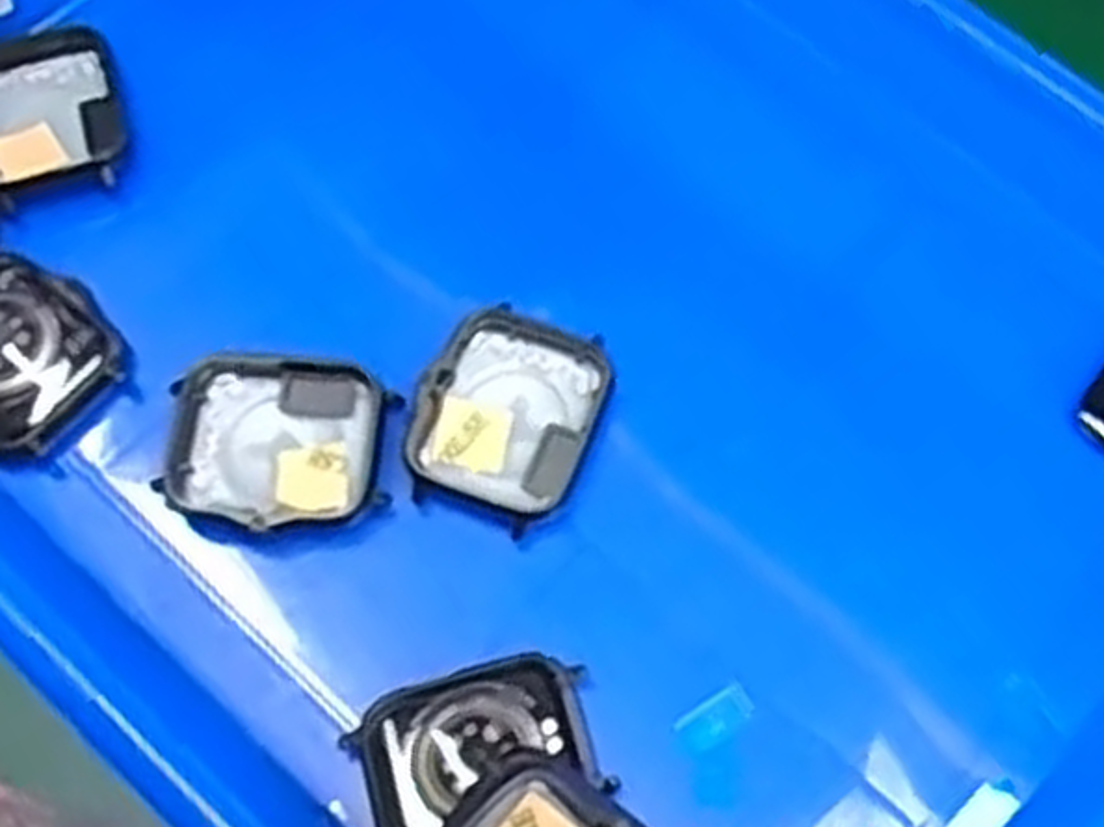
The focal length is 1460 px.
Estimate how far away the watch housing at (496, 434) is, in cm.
31.8
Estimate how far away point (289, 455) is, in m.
0.306
